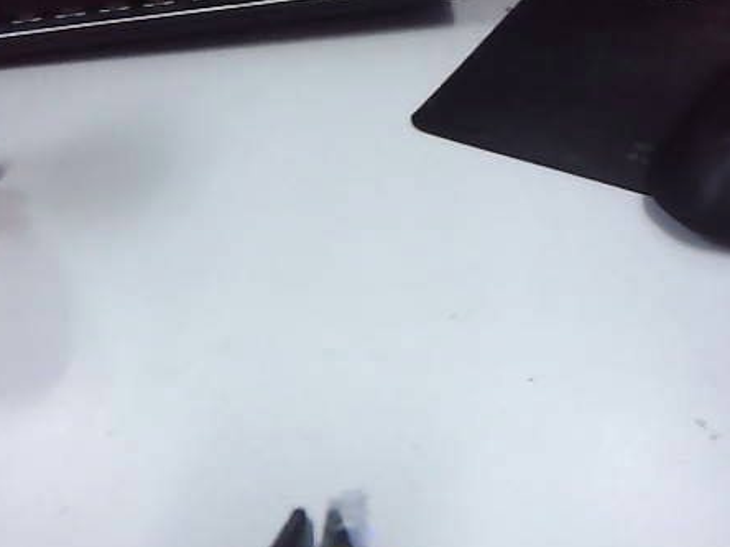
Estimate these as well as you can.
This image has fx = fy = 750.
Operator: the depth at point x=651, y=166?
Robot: 11.4 inches.
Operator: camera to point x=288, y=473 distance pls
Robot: 8.8 inches.
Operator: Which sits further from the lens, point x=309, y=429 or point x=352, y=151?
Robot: Point x=352, y=151.
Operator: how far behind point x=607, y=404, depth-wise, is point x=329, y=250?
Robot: 2.3 inches.
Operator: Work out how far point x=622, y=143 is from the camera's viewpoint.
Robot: 12.0 inches.
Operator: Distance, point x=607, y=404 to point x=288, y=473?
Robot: 3.8 inches.
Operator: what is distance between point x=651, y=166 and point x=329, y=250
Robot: 5.1 inches.
